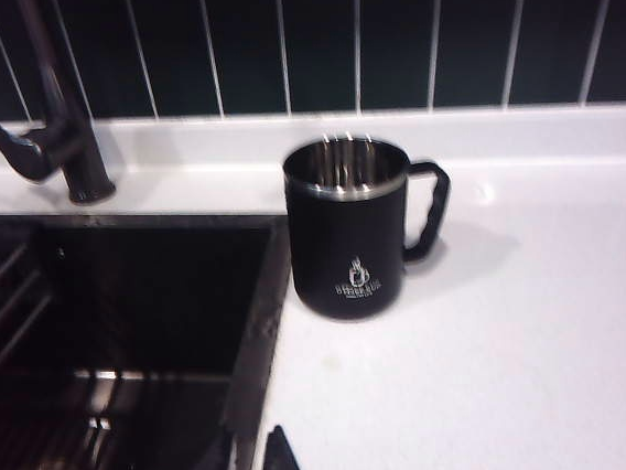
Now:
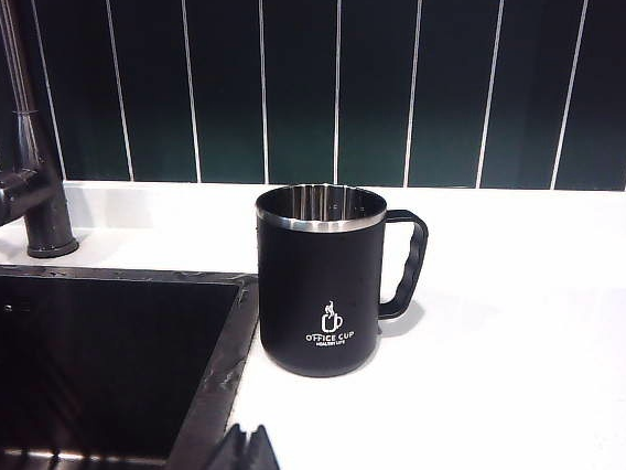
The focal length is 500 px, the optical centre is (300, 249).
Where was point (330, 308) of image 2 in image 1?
[357, 265]
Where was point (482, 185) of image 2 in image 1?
[510, 103]
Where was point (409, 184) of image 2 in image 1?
[435, 105]
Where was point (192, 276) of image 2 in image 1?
[226, 220]
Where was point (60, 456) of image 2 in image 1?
[123, 377]
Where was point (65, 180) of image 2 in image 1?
[93, 122]
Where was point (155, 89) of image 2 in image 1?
[170, 24]
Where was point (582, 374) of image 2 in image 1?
[595, 310]
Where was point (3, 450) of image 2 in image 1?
[74, 374]
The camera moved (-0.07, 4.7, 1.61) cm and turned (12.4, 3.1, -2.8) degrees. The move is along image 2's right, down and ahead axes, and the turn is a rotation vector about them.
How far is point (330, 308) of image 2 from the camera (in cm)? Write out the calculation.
Match in image 1: (357, 265)
Lens distortion: small
Without the rotation = (357, 265) rotated by (-12.4, -3.1, 2.8) degrees = (327, 378)
Parallax in y = 378 - 308 = 70 px
Pixels from centre = 378 - 249 = 129 px
Depth = (focal length · move down - pixels from centre · move ahead) / parallax = (500 · 4.7 - 129 · 1.61) / 70 = (2350 - 207.69) / 70 = 2142.31 / 70 = 30.6 cm
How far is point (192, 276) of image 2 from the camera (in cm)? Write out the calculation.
Match in image 1: (226, 220)
Lens distortion: small
Without the rotation = (226, 220) rotated by (-12.4, -3.1, 2.8) degrees = (196, 325)
Parallax in y = 325 - 276 = 49 px
Pixels from centre = 325 - 249 = 76 px
Depth = (focal length · move down - pixels from centre · move ahead) / parallax = (500 · 4.7 - 76 · 1.61) / 49 = (2350 - 122.36) / 49 = 2227.64 / 49 = 45.5 cm
